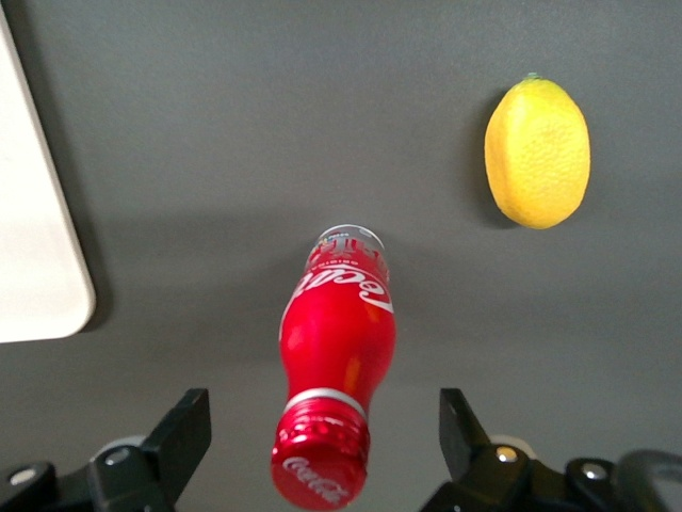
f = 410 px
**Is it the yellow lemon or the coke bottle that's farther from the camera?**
yellow lemon

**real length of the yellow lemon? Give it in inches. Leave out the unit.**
3.4

